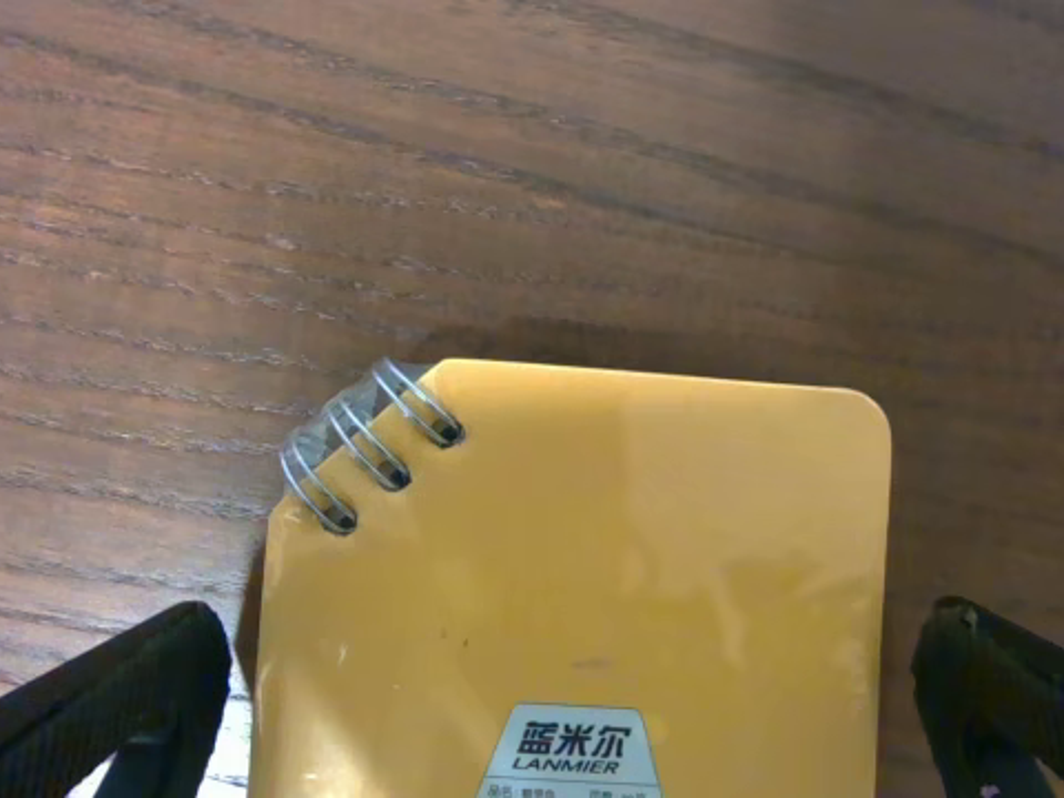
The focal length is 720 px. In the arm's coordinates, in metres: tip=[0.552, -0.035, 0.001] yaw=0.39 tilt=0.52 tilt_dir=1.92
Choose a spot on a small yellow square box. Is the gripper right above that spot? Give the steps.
Small yellow square box: pixel (590, 599)
Going straight down, the gripper lands at: (559, 659)
Gap right in the picture ≈ 0.004 m
Gap up in the picture ≈ 0.009 m
Picture right, in the arm's axes = (cos(yaw), sin(yaw)) = (cos(0.39), sin(0.39)) = (0.925, 0.380)
Picture up, in the arm's axes = (-sin(yaw), cos(yaw)) = (-0.380, 0.925)
Move = gap right × picture right + gap up × picture up = 0.004 × (0.925, 0.380) + 0.009 × (-0.380, 0.925) = (0.000, 0.010) m
New position = tip + move = (0.552, -0.035) + (0.000, 0.010) = (0.552, -0.025) m
Length of the move = √(0.000² + 0.010²) = 0.010 m
Lined up (within 0.02 m)? 0.010 < 0.02, so yes
